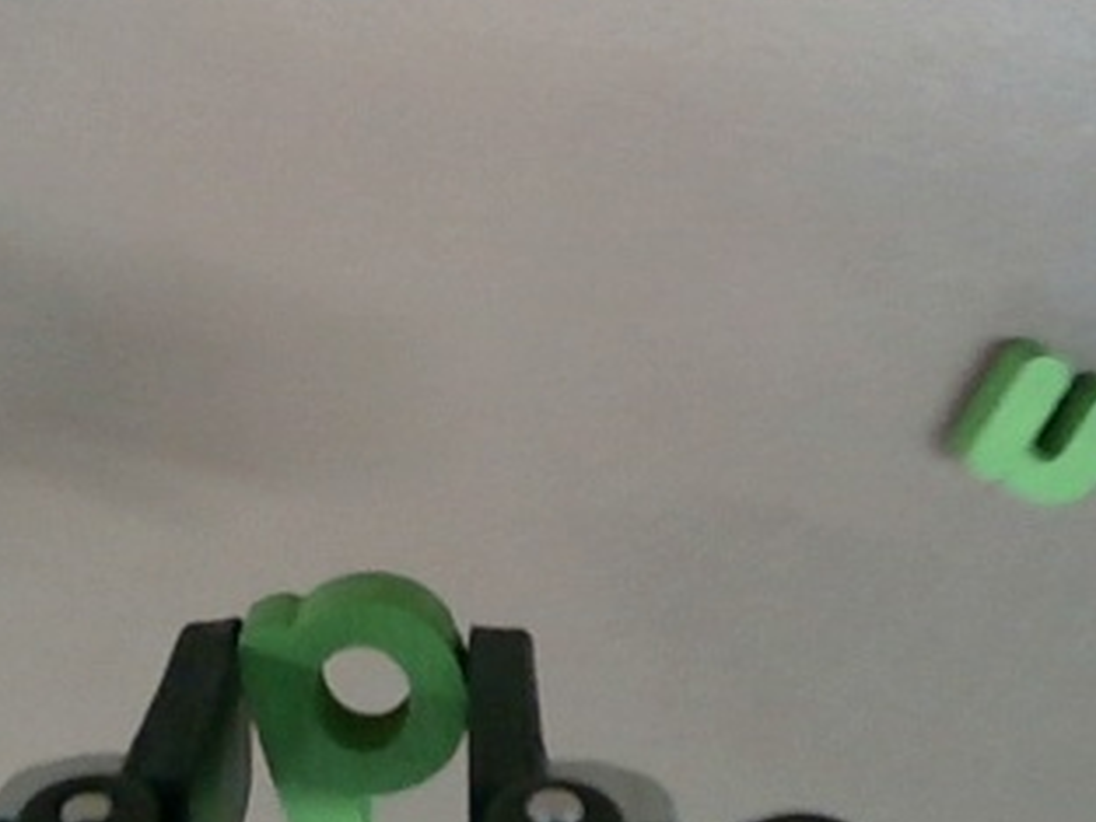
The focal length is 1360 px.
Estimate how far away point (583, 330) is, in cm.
23.2
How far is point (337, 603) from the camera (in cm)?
14.3
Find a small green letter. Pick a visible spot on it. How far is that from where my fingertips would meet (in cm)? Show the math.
Where the fingertips would meet: at (353, 755), depth ≈ 16.4 cm
Small green letter: at (1045, 435), depth ≈ 23.4 cm
Ahead = object depth − fingertip depth = 23.4 − 16.4 = 7.0 cm
Right of the fingertips ≈ 11.5 cm
Down from the fingertips ≈ -2.9 cm
Straight-line distance = √(ahead² + right² + down²) = √(7.0² + 11.5² + (-2.9)²) = 13.8 cm
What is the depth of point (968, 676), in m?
0.249
